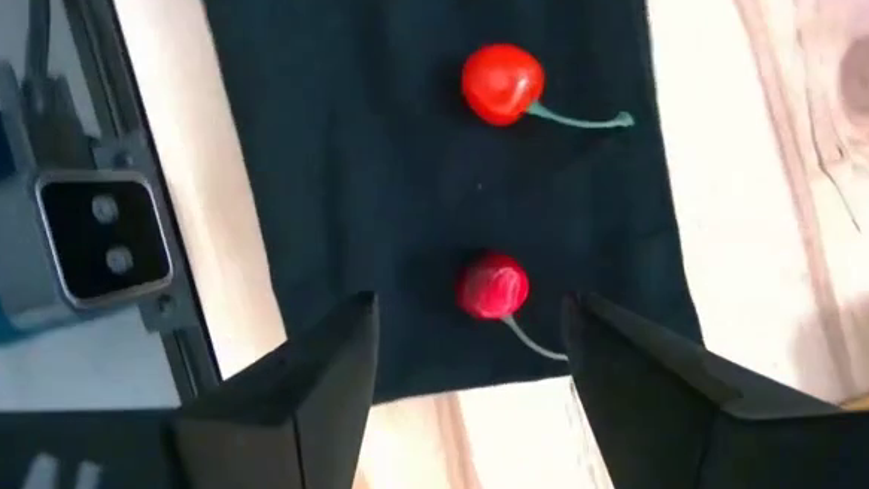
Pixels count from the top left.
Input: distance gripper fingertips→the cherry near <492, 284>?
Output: 4.3 cm
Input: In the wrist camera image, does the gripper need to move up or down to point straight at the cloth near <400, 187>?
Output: Up
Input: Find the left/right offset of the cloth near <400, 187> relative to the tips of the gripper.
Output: 2.1 cm left
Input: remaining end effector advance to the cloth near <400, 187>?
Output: 6.1 cm
